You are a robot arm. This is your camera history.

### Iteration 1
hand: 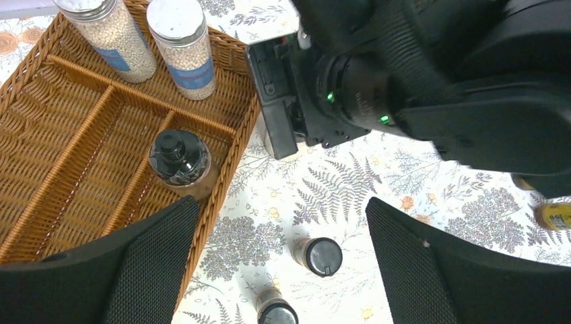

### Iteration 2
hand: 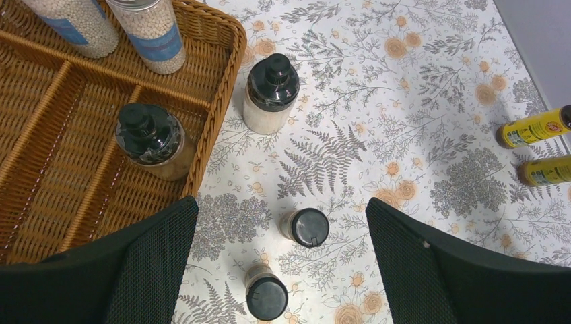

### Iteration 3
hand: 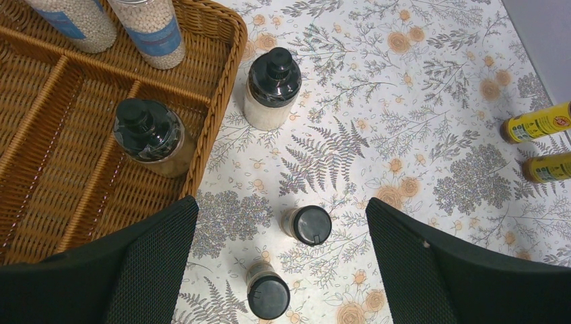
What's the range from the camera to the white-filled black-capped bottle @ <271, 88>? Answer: ~305 millimeters
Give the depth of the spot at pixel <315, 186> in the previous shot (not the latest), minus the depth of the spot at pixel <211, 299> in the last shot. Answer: 56 millimeters
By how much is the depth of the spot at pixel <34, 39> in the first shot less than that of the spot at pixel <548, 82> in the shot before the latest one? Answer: 109 millimeters
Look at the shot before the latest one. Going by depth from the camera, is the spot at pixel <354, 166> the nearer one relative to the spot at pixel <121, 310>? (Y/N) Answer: N
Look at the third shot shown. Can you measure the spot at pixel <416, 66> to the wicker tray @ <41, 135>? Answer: ~537 millimeters
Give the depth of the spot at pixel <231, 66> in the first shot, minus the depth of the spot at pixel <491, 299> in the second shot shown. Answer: 379 millimeters
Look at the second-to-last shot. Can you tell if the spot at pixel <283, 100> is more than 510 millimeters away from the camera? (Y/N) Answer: N
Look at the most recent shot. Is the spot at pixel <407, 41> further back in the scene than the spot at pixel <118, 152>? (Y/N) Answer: Y
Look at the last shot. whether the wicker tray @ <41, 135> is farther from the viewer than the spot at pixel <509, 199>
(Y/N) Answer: N
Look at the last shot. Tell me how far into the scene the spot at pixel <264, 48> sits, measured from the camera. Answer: ~437 millimeters
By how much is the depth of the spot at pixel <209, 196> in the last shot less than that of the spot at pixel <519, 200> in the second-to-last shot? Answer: 94 millimeters
